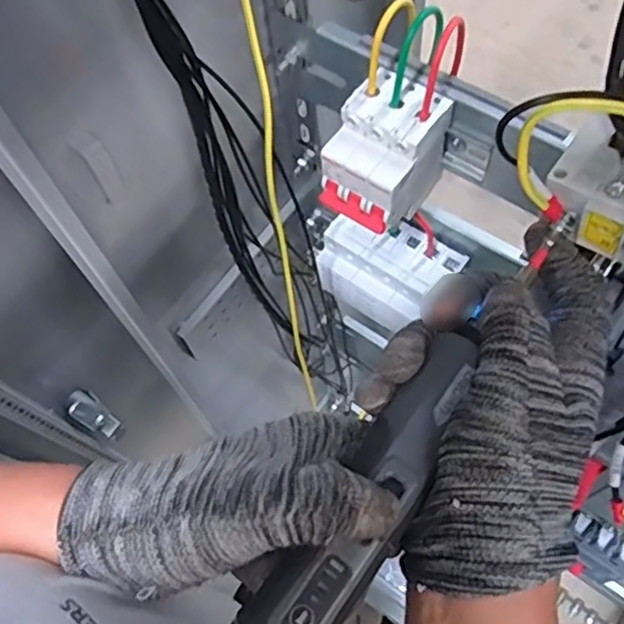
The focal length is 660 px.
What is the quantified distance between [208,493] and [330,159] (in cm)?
24.3

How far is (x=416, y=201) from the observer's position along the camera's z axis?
441 millimetres

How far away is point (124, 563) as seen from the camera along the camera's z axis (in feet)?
0.779

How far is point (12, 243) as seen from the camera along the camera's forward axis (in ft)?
1.511

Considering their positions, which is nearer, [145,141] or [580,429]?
[580,429]

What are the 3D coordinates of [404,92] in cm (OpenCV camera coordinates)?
(5.6, -13.4, 39.9)

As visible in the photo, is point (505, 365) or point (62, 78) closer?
point (505, 365)

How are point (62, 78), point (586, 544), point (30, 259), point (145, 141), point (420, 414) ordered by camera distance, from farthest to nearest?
point (586, 544)
point (30, 259)
point (145, 141)
point (62, 78)
point (420, 414)

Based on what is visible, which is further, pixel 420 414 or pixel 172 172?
pixel 172 172

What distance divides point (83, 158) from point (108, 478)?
0.207 meters

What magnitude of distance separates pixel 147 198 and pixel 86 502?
258 millimetres

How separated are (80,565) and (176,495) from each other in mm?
45

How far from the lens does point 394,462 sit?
0.247 meters

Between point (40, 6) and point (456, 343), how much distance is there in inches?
10.02

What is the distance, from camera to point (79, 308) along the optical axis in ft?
1.956

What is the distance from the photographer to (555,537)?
226 millimetres

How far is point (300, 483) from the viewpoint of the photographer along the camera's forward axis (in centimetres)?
21.9

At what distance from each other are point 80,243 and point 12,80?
0.101m

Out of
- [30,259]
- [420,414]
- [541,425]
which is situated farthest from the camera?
[30,259]

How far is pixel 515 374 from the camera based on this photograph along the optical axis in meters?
0.234

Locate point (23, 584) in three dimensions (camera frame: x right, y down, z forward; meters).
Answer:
(-0.098, 0.093, 0.225)

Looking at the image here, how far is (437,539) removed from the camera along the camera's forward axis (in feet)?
0.780

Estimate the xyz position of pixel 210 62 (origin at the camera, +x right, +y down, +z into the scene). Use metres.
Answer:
(-0.068, -0.169, 0.444)
